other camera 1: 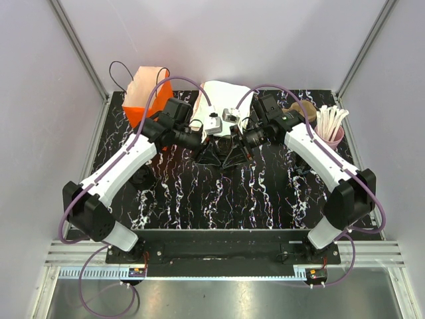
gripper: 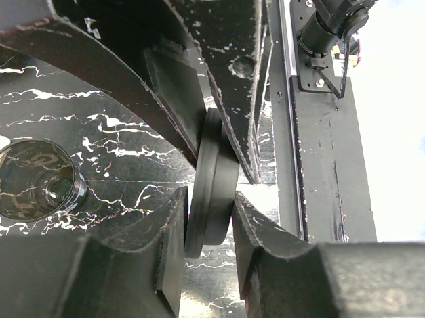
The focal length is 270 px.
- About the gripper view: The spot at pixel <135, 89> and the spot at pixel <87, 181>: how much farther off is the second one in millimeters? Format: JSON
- {"answer_mm": 277}
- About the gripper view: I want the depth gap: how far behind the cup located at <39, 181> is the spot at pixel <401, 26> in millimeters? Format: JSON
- {"answer_mm": 187}
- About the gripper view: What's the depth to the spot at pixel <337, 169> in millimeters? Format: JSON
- {"answer_mm": 437}
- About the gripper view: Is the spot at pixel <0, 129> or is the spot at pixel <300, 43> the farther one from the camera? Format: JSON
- {"answer": "spot at pixel <300, 43>"}
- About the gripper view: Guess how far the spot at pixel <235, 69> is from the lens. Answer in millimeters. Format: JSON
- {"answer_mm": 86}
